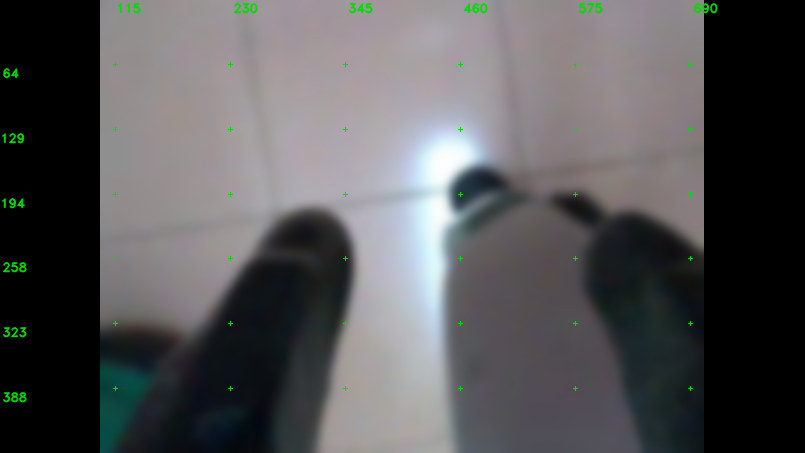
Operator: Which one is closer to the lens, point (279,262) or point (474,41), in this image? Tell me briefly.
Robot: Point (279,262), it seems.
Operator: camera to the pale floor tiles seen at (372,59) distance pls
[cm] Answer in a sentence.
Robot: That's 62.0 cm.
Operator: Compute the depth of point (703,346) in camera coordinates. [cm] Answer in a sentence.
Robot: Its depth is about 6.5 cm.
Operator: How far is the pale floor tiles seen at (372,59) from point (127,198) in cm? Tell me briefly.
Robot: 34.7 cm or so.
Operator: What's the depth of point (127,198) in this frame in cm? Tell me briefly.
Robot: Estimated at 69.9 cm.
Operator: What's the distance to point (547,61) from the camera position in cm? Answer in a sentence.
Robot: I'd say 58.6 cm.
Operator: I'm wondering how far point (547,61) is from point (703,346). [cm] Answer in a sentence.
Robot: The distance is about 56.6 cm.
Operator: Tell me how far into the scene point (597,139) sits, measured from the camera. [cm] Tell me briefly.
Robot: Close to 58.7 cm.
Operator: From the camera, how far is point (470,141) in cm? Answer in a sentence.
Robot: Point (470,141) sits about 61.3 cm away.
